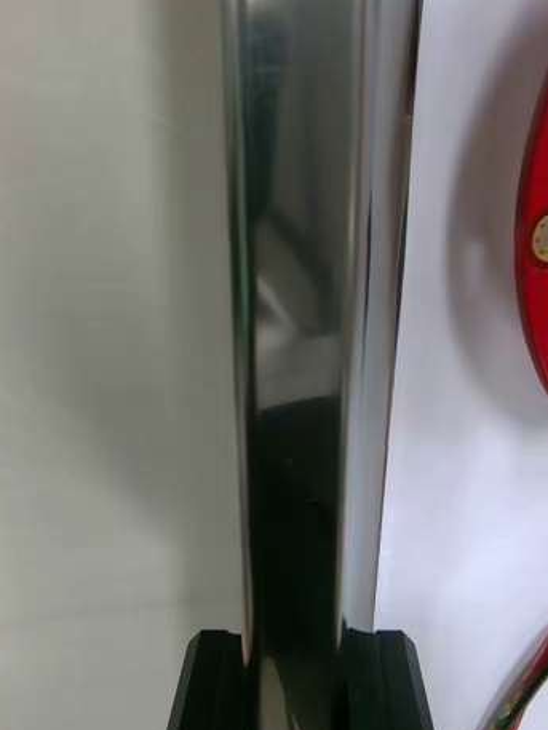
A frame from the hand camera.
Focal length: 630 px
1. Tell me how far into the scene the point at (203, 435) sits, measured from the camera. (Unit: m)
approx. 0.108 m
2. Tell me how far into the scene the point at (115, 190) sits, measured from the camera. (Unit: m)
approx. 0.089 m
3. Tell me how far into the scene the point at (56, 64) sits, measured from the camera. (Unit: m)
approx. 0.082 m
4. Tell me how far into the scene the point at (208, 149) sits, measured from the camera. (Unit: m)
approx. 0.089 m
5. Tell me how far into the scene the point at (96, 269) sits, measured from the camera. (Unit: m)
approx. 0.094 m
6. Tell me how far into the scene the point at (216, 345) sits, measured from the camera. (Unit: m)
approx. 0.102 m
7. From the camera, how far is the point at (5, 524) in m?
approx. 0.112 m
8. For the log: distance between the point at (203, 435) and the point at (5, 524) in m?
approx. 0.038 m
